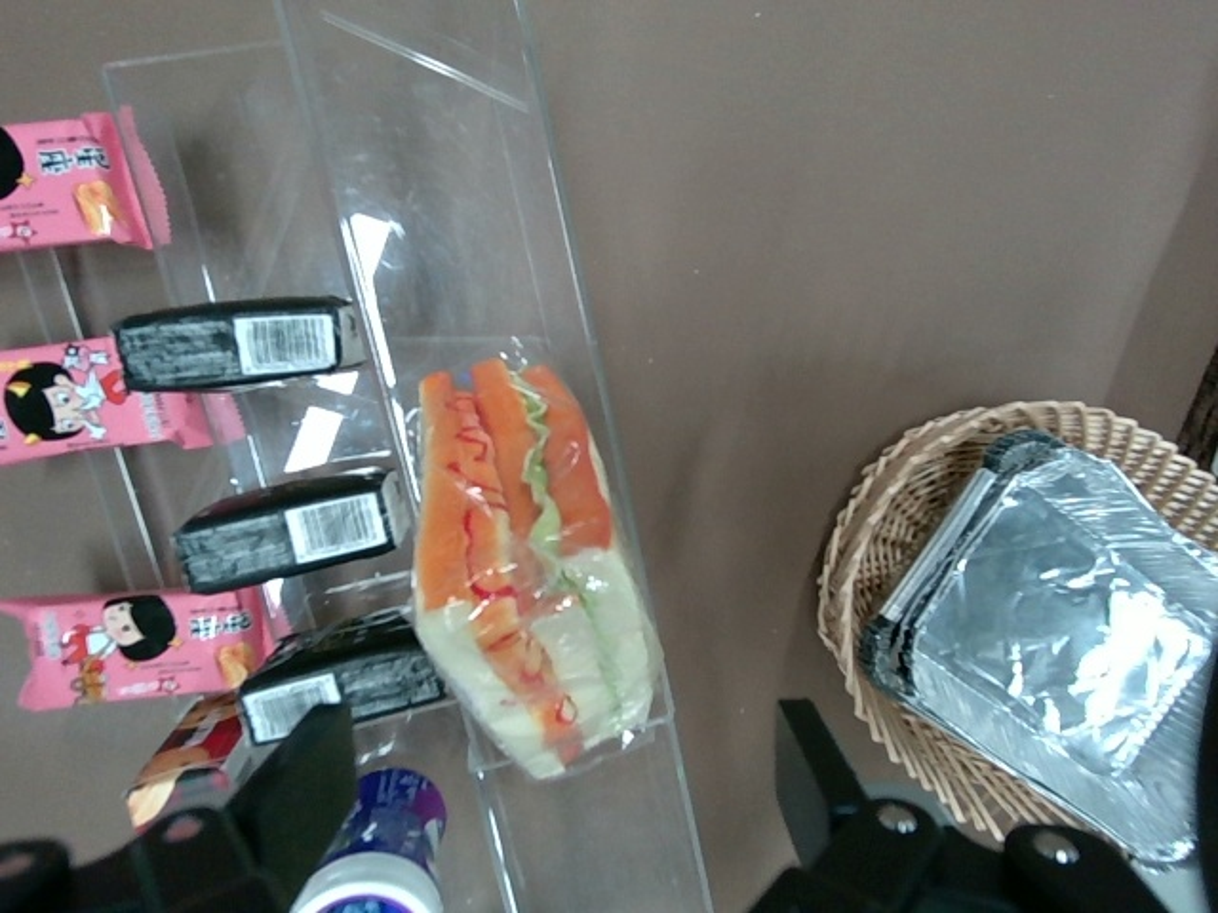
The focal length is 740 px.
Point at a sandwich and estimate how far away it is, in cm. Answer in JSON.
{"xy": [530, 617], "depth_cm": 16.5}
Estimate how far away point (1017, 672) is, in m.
0.42
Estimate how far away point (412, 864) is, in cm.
26.9
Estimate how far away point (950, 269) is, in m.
0.43
